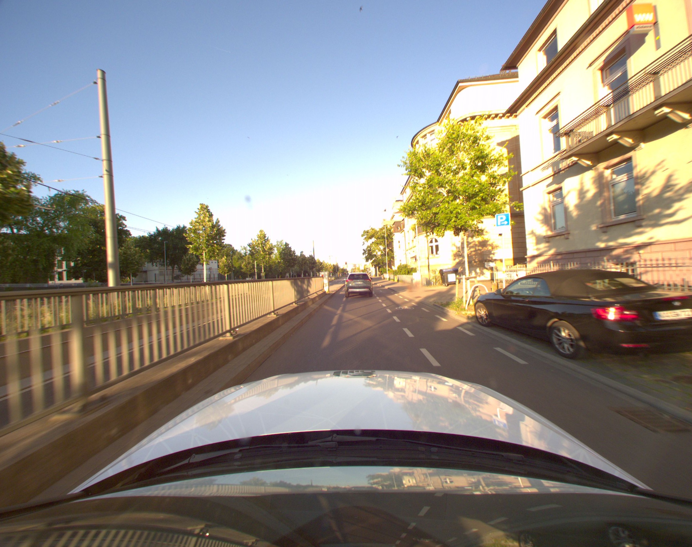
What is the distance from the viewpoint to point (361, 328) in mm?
7484

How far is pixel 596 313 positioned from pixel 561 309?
544 millimetres

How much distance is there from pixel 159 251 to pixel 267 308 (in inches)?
2706

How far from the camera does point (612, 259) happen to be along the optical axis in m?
9.39

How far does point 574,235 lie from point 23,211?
18.5 metres

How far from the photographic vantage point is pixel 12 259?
56.3 ft

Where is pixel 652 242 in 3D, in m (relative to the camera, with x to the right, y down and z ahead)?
(9.39, -0.89, 8.05)

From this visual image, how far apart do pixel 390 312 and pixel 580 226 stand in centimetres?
861

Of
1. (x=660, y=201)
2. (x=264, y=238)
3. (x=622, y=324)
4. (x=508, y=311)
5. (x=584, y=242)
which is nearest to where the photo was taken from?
(x=622, y=324)

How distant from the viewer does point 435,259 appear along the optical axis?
26.6m

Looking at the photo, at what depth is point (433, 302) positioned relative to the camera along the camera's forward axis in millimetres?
12017

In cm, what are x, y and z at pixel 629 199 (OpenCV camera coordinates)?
(962, -248, 895)

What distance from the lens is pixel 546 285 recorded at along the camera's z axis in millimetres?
4889

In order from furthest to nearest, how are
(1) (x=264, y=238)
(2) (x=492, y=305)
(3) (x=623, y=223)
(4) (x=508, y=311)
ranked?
(1) (x=264, y=238) > (3) (x=623, y=223) > (2) (x=492, y=305) > (4) (x=508, y=311)

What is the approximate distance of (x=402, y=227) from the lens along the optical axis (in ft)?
172

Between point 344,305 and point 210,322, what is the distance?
31.0 feet

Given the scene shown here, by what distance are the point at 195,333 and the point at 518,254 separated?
2322 centimetres

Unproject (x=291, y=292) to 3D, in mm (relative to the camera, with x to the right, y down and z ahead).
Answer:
(-2124, 716, 9351)

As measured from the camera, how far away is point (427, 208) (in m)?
10.7

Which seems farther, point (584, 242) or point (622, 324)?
point (584, 242)

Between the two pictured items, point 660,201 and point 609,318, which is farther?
point 660,201

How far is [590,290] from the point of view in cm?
505

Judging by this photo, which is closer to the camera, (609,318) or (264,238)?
(609,318)
